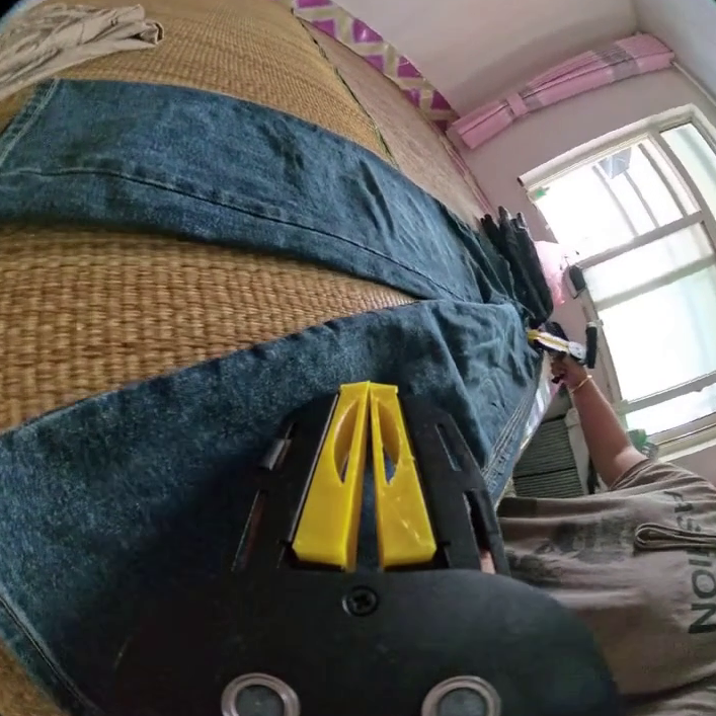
### What's the depth of the point at x=584, y=293 in this frame?
[A] 9.4 ft
[B] 5.4 ft
[C] 16.3 ft
B

### How far away from the viewer does the point at x=444, y=133 sit?
[A] 26.7 ft
[B] 6.7 ft
[C] 10.6 ft
[D] 16.9 ft
B

### Tell me: the point at x=573, y=439 or the point at x=497, y=160, which is nearer the camera?
[A] the point at x=497, y=160
[B] the point at x=573, y=439
B

### Tell me the distance between the camera and the point at x=241, y=315.
[A] 0.6 ft
[B] 0.1 ft
[C] 0.3 ft
A

